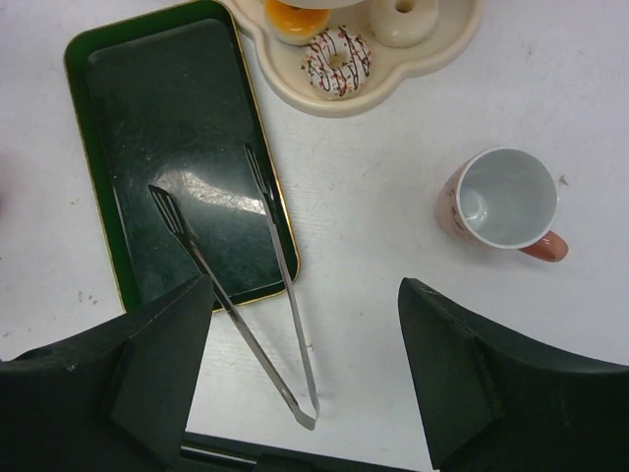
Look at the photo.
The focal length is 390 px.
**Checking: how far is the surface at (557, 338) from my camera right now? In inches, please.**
approx. 15.4 inches

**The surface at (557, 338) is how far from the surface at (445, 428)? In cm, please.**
approx. 36.8 centimetres

